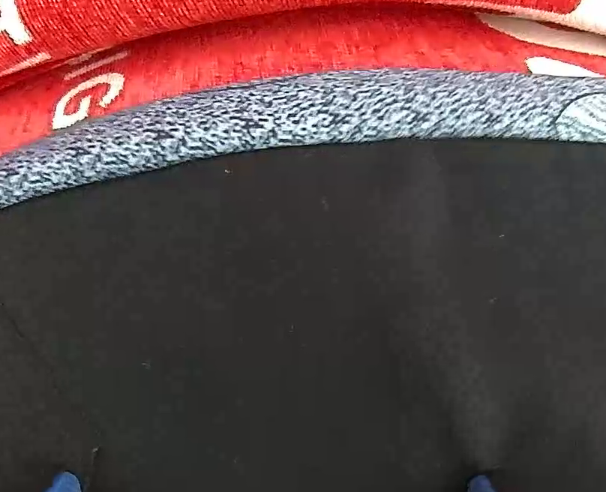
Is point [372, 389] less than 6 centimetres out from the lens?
no
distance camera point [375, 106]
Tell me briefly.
The distance between the lens and point [375, 106] is 14.9 centimetres.
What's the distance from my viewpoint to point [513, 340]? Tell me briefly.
The distance from the camera to point [513, 340] is 11.2 centimetres.
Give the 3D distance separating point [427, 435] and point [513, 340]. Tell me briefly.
A string stretched from point [427, 435] to point [513, 340] would measure 3.4 centimetres.
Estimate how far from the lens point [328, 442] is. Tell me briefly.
Point [328, 442] lies at roughly 10.7 centimetres from the camera.
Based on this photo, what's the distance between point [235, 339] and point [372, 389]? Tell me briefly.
The distance separating point [235, 339] and point [372, 389] is roughly 3.9 centimetres.
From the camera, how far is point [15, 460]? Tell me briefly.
Point [15, 460] is at a depth of 11.2 centimetres.
